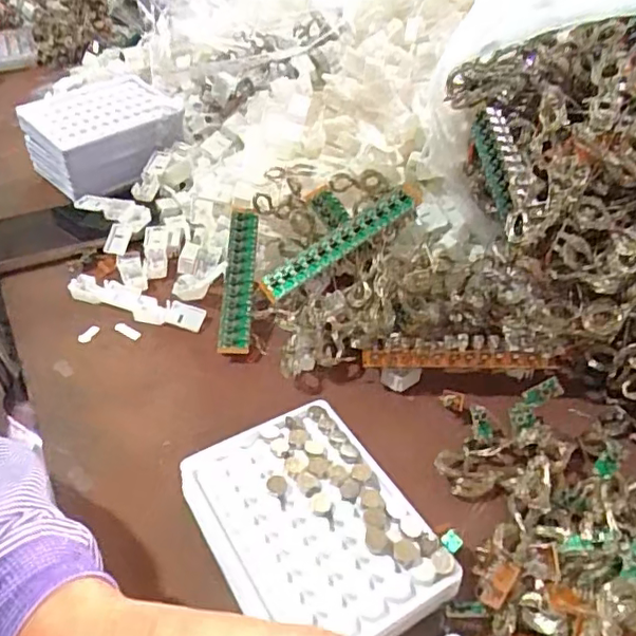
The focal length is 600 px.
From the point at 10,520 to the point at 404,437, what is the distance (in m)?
0.227

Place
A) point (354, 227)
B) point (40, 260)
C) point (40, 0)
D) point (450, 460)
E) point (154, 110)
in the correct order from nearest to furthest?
point (450, 460) < point (354, 227) < point (40, 260) < point (154, 110) < point (40, 0)

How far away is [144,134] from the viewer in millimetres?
594

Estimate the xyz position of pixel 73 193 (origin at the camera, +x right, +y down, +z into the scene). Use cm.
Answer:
(-23.3, -11.8, 56.8)

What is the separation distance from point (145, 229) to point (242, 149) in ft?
0.391

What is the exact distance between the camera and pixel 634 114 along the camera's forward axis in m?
0.356

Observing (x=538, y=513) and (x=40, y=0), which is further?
(x=40, y=0)

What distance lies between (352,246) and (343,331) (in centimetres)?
6.0

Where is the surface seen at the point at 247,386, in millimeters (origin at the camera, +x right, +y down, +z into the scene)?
(-49, 47, 412)

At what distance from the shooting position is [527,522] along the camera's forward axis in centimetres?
32.7

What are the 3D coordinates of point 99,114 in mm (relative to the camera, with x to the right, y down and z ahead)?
(-220, -205, 602)

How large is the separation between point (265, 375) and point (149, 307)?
0.391 ft

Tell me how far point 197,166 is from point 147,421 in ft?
0.942

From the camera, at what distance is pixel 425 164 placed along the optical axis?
20.43 inches

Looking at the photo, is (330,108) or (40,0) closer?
(330,108)

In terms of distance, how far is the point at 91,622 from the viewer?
0.205 m

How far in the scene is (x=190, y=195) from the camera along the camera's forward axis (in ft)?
1.838

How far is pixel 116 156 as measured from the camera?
577 millimetres

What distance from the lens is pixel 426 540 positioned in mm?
299

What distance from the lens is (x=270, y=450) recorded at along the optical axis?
34.0 centimetres

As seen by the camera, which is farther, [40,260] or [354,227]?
[40,260]

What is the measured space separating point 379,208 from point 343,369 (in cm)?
11.7

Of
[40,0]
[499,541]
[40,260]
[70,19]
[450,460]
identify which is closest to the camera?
[499,541]
